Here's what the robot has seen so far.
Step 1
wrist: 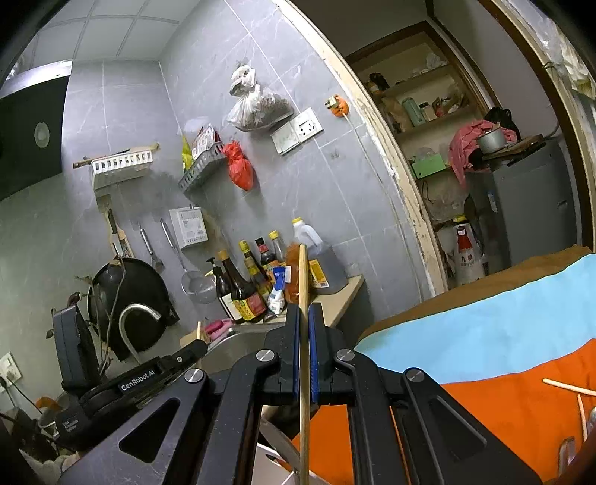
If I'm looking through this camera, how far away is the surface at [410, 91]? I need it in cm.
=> 138.0 cm
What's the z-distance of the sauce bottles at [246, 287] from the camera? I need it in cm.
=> 74.6 cm
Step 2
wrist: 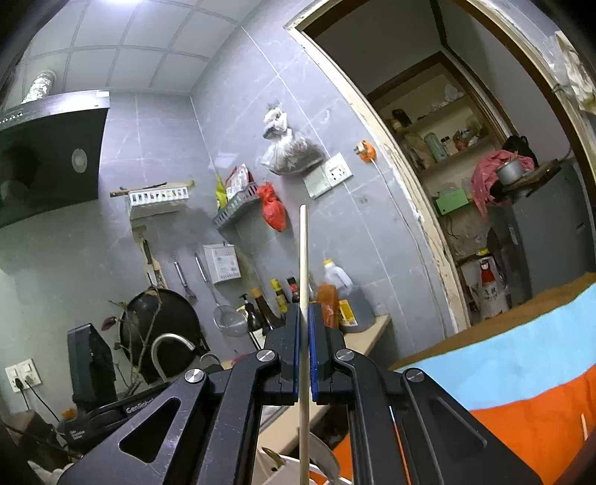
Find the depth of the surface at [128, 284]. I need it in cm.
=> 63.7 cm
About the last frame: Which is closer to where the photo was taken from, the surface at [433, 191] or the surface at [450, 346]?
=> the surface at [450, 346]
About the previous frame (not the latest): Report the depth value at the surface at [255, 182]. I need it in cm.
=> 80.2 cm
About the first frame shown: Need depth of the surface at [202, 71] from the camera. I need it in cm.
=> 72.7 cm
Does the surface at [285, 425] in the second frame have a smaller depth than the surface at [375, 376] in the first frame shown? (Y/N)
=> N
